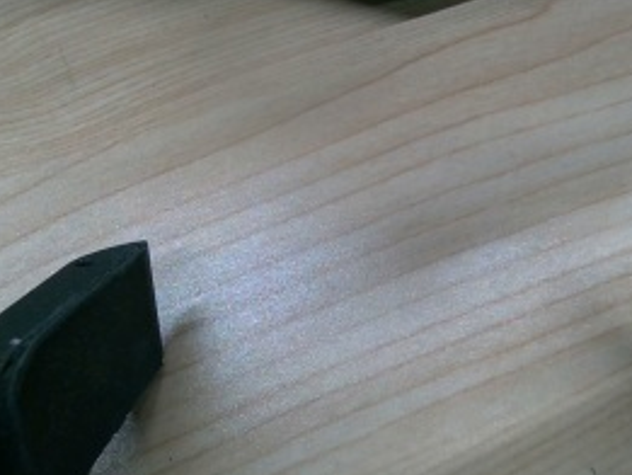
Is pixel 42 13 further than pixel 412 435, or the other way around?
pixel 42 13

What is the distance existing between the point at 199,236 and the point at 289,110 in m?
0.047

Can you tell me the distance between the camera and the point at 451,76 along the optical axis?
15.7 cm

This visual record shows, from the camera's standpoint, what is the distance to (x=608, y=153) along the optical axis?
0.141m

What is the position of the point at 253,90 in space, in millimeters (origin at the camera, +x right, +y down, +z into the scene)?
(-19, -44, 159)

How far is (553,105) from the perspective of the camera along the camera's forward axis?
0.150m

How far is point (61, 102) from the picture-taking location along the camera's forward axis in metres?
0.161

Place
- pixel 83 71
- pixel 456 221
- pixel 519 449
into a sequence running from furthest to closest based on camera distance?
pixel 83 71 > pixel 456 221 > pixel 519 449

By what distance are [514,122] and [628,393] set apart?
78 millimetres

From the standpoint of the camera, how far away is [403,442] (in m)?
0.111

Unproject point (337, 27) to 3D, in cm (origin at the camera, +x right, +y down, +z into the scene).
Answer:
(0.7, -6.8, 16.9)

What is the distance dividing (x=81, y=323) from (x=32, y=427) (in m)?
0.015

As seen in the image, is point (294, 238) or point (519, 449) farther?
point (294, 238)

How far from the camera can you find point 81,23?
0.582 feet

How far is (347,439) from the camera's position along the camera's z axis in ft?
0.367

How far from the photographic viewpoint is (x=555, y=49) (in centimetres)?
16.0

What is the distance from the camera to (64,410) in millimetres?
72

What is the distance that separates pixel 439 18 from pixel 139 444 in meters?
0.150

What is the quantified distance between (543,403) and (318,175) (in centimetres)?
7.9

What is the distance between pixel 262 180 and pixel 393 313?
0.051 metres

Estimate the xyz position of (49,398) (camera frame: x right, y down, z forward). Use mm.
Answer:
(-34, 21, 69)

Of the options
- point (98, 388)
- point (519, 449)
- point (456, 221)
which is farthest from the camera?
point (456, 221)

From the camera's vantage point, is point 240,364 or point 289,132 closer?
point 240,364
